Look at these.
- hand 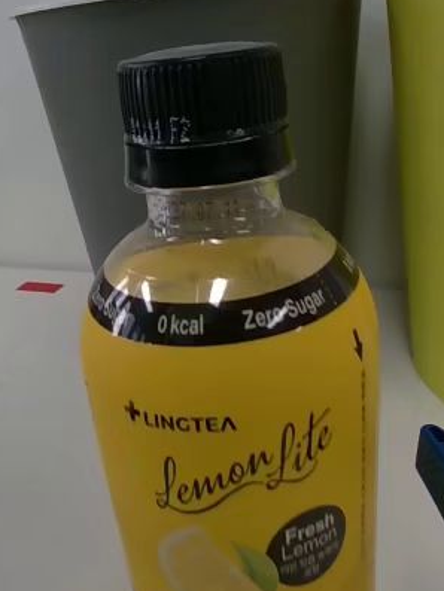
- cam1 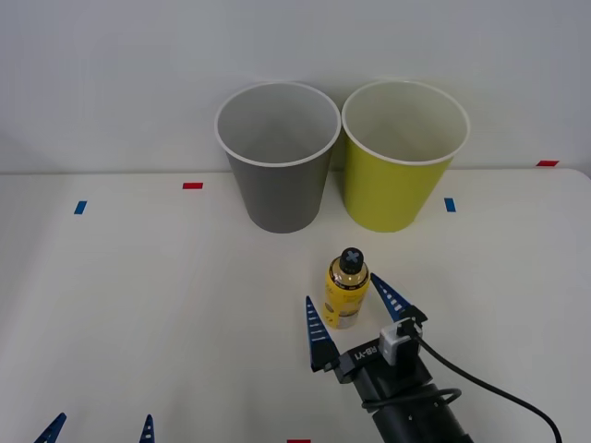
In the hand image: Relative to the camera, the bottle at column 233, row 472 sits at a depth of 10.4 centimetres.
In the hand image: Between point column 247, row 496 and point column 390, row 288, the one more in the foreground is point column 247, row 496.
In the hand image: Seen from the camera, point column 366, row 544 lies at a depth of 13.0 centimetres.
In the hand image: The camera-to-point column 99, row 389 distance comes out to 11.0 centimetres.
